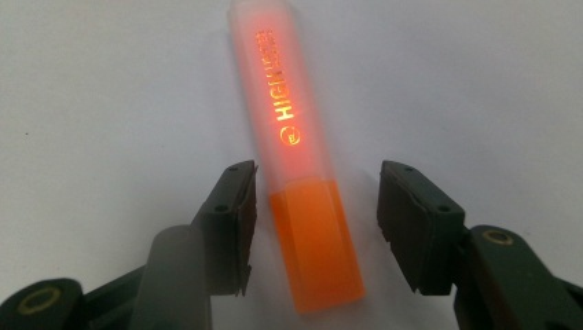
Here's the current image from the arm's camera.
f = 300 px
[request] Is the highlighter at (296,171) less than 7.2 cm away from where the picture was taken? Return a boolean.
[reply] false
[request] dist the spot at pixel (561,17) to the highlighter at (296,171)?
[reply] 14.0 cm
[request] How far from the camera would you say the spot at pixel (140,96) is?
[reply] 12.3 cm
